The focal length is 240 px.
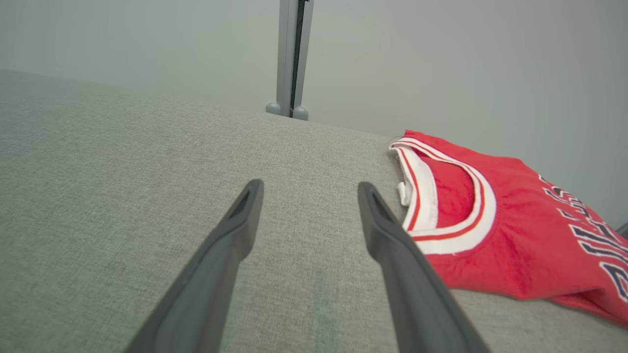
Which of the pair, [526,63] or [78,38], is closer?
[526,63]

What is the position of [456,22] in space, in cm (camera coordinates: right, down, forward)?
(27.4, -28.7, 44.5)

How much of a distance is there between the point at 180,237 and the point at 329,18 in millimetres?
495

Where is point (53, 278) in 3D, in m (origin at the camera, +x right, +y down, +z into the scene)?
(-0.146, 0.060, 0.126)

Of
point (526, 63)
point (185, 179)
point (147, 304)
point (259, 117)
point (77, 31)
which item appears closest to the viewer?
point (147, 304)

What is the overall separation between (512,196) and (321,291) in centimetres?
18.4

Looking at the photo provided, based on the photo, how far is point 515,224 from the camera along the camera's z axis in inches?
7.22

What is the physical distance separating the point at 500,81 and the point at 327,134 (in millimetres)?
445

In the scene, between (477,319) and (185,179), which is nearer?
(477,319)

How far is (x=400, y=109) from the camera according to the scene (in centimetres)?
57.0

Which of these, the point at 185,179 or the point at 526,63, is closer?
the point at 185,179

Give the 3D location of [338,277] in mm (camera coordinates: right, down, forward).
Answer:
(16, 67, 153)

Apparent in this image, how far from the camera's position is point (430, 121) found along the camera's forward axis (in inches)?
22.69

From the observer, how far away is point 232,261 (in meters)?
0.073

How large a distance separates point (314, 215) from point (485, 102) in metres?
0.545

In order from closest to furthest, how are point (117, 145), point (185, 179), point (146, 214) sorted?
point (146, 214) < point (185, 179) < point (117, 145)

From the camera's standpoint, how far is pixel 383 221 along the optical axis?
0.083 metres

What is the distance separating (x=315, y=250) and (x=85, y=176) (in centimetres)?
19.2

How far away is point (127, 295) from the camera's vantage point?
126 mm

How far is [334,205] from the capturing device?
0.654ft

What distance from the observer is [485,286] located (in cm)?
15.7

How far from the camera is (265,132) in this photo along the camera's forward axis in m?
0.280

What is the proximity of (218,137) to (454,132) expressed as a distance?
0.557m
